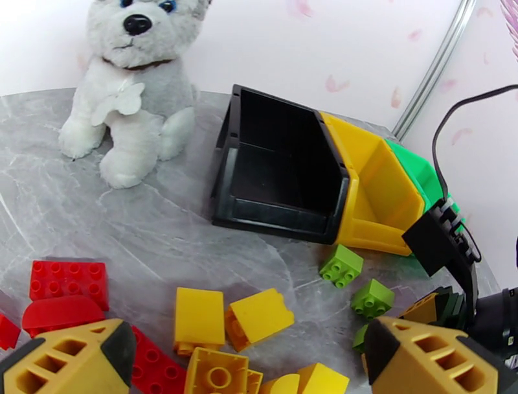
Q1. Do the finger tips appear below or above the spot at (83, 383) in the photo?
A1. Above.

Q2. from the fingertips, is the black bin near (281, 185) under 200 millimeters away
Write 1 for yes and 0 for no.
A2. 0

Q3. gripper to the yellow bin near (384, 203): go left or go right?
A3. Right.

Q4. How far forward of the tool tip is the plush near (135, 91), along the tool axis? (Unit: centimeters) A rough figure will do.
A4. Roughly 15 centimeters.

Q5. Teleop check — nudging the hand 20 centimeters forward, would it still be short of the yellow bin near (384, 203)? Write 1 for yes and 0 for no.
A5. 1

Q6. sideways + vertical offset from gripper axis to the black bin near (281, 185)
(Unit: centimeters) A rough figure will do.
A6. 4 centimeters to the right / 5 centimeters down.

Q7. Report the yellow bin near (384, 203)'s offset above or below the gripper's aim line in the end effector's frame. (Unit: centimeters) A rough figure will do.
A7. 7 centimeters down.

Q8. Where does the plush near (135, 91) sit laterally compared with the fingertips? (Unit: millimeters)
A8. 95 millimeters to the left.

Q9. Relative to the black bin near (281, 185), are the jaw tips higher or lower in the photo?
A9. Lower.

